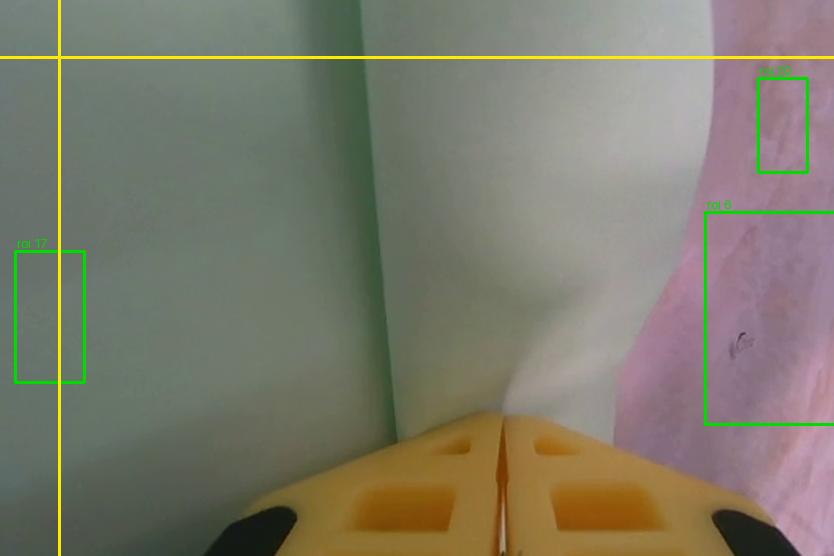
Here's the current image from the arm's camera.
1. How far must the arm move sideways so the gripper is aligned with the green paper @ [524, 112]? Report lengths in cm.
Right: 0.3 cm.
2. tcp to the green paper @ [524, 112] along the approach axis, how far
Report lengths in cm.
1.8 cm.
